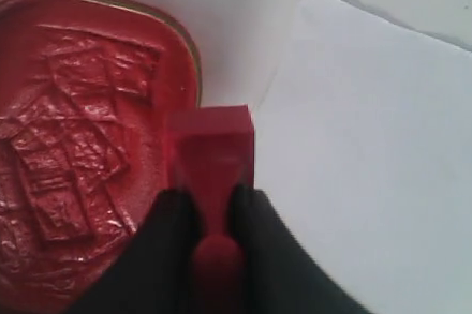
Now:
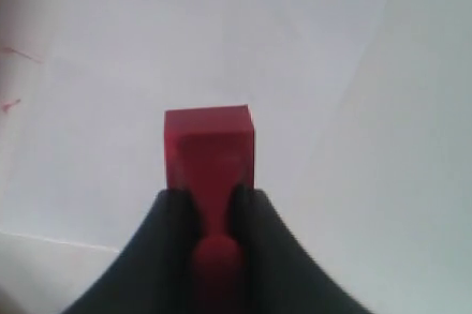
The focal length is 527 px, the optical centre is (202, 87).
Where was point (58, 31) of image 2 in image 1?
hidden
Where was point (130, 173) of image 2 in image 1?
hidden
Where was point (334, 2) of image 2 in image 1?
out of view
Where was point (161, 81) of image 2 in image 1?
[323, 218]
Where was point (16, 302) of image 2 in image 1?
out of view
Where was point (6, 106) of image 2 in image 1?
hidden
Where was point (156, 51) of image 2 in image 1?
[321, 192]
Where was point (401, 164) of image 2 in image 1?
out of view
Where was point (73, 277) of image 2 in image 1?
out of view
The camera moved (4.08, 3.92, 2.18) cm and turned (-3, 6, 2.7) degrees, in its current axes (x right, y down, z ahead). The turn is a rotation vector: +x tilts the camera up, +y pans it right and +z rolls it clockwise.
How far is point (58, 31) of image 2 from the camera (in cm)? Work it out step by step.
In image 1: hidden, so can't triangulate
Estimated depth: about 17.5 cm
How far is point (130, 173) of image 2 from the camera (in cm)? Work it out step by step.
In image 1: hidden, so can't triangulate
Estimated depth: about 19.2 cm
